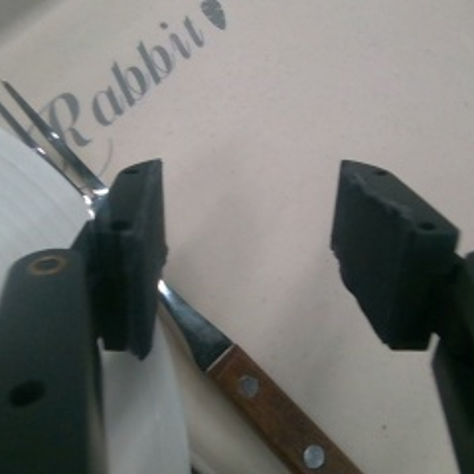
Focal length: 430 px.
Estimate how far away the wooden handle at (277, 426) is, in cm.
12.2
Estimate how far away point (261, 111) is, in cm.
16.3
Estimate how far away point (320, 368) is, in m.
0.14
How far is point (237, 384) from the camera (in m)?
0.12
